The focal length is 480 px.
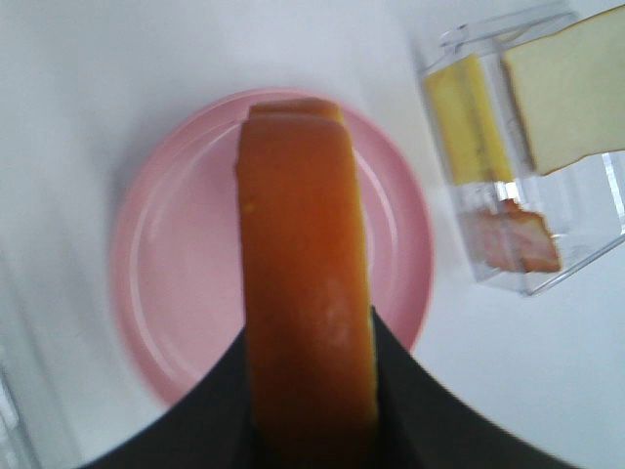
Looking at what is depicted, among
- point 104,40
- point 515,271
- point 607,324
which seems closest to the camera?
point 104,40

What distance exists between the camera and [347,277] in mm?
71

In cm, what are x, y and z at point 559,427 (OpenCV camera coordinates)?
(21.2, 18.3, 41.6)

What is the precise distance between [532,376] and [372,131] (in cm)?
25.5

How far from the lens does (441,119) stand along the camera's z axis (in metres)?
0.363

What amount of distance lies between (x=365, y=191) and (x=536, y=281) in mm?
134

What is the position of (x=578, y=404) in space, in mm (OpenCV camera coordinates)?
(236, 168, 429)

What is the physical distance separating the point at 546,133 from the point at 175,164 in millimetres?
294

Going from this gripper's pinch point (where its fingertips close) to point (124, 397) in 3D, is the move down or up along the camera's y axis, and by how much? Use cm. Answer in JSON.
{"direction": "down", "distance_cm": 7.1}

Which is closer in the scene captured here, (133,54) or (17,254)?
(17,254)

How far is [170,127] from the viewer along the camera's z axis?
0.955 ft

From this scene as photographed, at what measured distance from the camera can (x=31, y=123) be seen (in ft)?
0.856

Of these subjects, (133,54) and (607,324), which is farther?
(607,324)

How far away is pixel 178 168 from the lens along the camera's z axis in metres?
0.282

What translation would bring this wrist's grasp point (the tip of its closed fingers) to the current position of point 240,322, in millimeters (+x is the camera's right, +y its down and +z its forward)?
(-42, 35, 172)

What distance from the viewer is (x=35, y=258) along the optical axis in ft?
0.845

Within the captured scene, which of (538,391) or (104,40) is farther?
(538,391)

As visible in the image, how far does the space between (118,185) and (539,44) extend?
325 mm

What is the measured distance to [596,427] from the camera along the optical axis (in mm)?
436

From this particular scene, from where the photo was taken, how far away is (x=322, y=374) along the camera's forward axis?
70 millimetres

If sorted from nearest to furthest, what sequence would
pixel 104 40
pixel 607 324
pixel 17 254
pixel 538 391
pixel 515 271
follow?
pixel 17 254 → pixel 104 40 → pixel 515 271 → pixel 538 391 → pixel 607 324

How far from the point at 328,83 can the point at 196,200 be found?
12.6 cm

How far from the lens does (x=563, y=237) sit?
1.392 feet

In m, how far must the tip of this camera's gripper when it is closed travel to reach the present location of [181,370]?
0.179

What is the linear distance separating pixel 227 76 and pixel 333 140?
0.248 metres

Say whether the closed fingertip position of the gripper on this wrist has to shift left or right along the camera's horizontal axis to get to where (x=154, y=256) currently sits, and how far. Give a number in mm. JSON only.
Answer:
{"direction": "left", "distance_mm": 89}

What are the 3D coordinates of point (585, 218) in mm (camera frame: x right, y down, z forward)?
(247, 5, 438)
